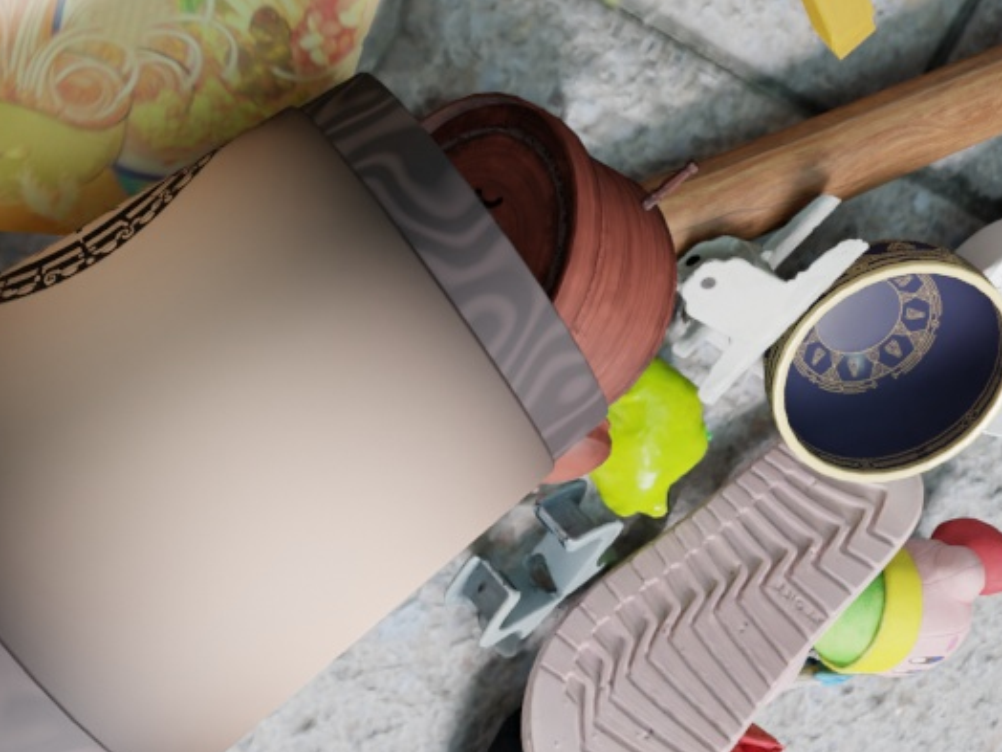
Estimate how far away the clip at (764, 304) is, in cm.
72.8
